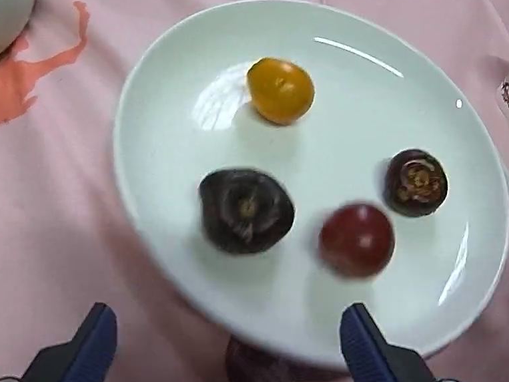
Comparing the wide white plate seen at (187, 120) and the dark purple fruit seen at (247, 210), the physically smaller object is the dark purple fruit.
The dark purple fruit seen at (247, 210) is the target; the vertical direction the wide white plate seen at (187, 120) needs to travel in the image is down.
